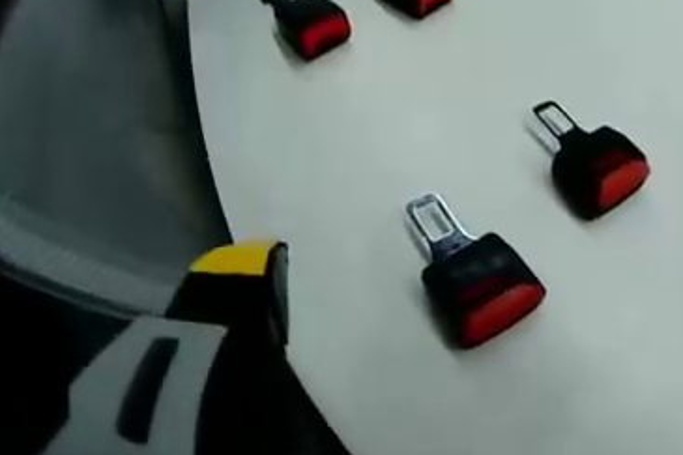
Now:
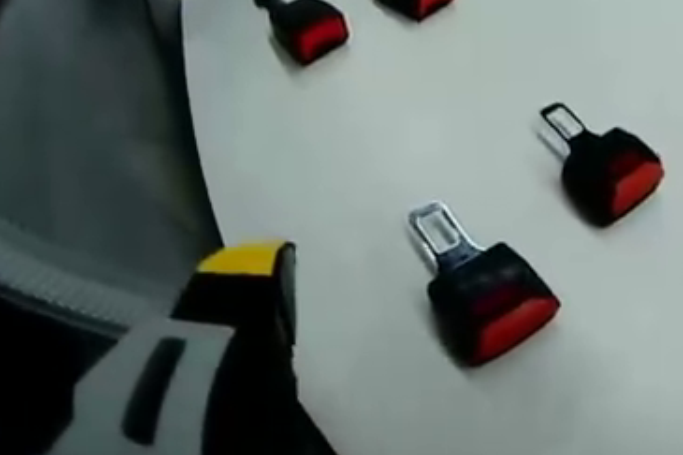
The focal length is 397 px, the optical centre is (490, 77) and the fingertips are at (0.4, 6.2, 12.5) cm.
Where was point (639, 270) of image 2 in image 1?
[624, 262]
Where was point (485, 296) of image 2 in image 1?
[475, 282]
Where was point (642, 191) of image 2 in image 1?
[628, 188]
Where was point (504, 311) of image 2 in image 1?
[493, 297]
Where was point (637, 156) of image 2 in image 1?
[623, 154]
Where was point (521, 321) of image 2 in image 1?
[509, 306]
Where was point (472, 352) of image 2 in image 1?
[463, 336]
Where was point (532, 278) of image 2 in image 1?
[520, 266]
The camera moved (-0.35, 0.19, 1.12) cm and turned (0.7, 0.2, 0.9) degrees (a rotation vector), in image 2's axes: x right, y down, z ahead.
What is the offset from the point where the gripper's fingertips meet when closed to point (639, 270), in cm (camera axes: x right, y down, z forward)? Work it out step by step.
Same point in image 1: (624, 262)
Lens distortion: too large to triangulate
Depth by eye: about 19.4 cm
Right of the camera: about 8.4 cm
Down from the camera: about 10.9 cm
From the fingertips = (right, down, depth) - fingertips = (8.4, 10.9, 19.4) - (0.4, 6.2, 12.5) = (8.0, 4.7, 6.9) cm
Would the fingertips close on that exact spot? no
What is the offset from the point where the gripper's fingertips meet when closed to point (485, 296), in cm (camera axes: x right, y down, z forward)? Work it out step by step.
Same point in image 1: (475, 282)
Lens distortion: too large to triangulate
Depth by eye: about 15.7 cm
Right of the camera: about -0.2 cm
Down from the camera: about 9.7 cm
From the fingertips = (right, down, depth) - fingertips = (-0.2, 9.7, 15.7) - (0.4, 6.2, 12.5) = (-0.6, 3.5, 3.2) cm
Would the fingertips close on that exact spot? no
